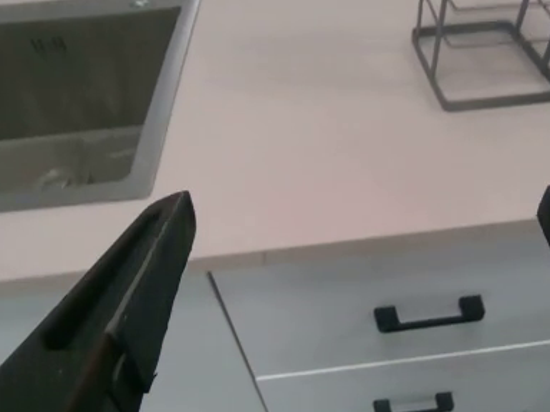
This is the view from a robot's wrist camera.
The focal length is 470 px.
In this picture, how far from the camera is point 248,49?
Around 0.556 m
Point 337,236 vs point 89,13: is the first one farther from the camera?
No
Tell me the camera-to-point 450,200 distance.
Around 0.339 m
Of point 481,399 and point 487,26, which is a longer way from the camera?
Point 481,399
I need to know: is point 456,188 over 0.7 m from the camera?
No
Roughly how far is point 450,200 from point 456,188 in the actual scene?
Around 0.015 m
